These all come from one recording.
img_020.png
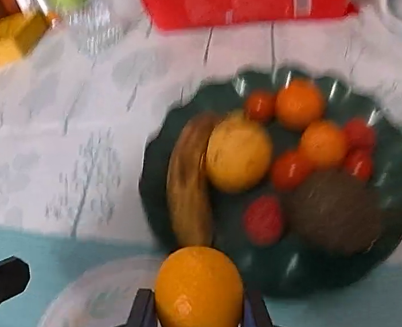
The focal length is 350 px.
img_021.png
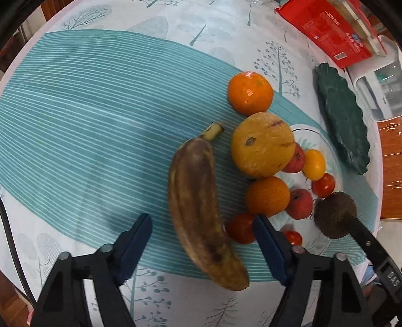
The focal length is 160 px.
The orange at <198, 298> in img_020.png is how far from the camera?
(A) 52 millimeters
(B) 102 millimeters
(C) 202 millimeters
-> (B) 102 millimeters
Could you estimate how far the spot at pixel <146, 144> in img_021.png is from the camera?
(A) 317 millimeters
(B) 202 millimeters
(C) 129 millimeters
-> (C) 129 millimeters
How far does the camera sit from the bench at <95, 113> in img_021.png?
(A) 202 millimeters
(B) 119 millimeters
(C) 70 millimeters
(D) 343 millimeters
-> (B) 119 millimeters
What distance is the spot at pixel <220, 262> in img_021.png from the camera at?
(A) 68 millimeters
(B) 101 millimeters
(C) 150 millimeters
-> (B) 101 millimeters
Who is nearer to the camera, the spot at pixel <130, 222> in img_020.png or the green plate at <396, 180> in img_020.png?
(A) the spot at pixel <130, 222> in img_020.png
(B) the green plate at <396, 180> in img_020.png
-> (B) the green plate at <396, 180> in img_020.png
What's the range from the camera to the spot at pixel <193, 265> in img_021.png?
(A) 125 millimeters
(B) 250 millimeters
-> (A) 125 millimeters
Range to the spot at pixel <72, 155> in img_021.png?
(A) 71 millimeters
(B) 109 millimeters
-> (B) 109 millimeters
